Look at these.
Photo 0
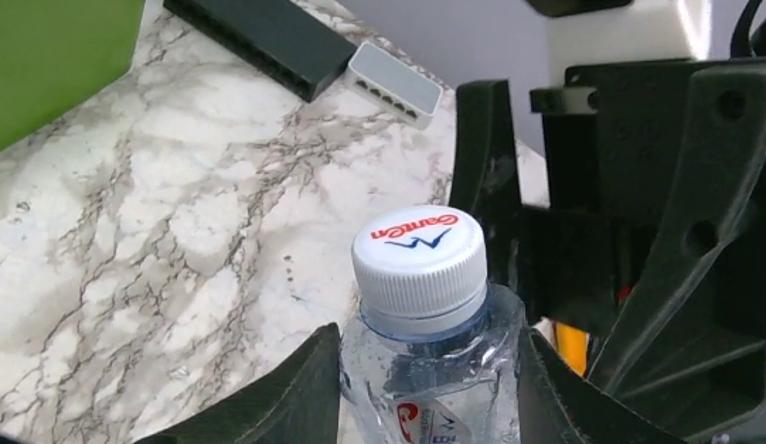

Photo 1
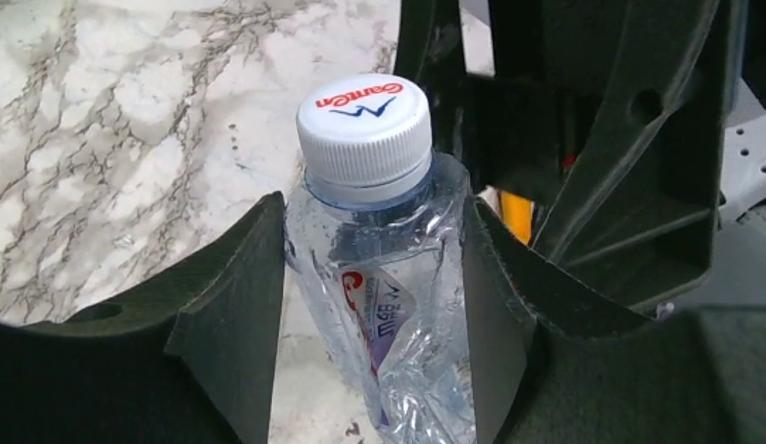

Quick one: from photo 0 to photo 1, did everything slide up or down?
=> Up.
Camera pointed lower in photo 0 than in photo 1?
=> No.
